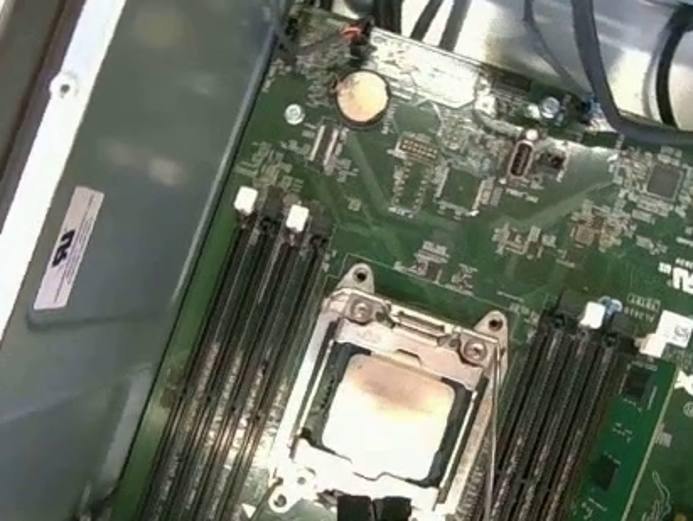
Now find how far pixel (671, 351) is from pixel (46, 403).
a. 22.3 cm b. 11.4 cm
a.
Now find how far the cpu cover at (407, 333) is from pixel (295, 440).
a. 5.9 cm b. 3.5 cm
a.
Now find how far pixel (349, 233) is from pixel (528, 181).
a. 15.4 cm b. 7.3 cm c. 32.4 cm
b.
Now find how far pixel (496, 187) is from pixel (245, 297).
a. 10.8 cm b. 16.7 cm
a.
I'd like the distance from the camera to the cpu cover at (407, 333).
a. 14.1 cm b. 25.7 cm c. 7.7 cm d. 46.9 cm
b.
Camera-to-pixel (671, 351) range?
a. 26.1 cm b. 14.1 cm
a.
